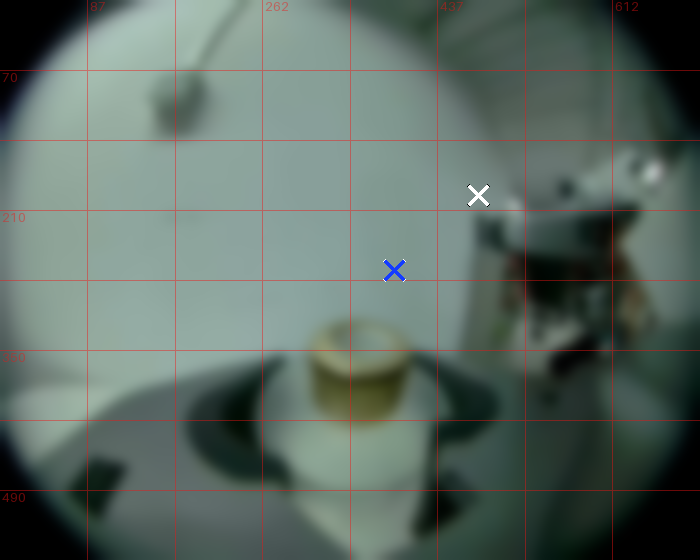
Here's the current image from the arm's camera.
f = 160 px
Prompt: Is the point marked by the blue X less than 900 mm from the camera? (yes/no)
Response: Yes.

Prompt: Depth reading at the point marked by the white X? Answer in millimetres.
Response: 609

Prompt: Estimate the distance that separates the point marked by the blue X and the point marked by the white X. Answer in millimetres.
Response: 649

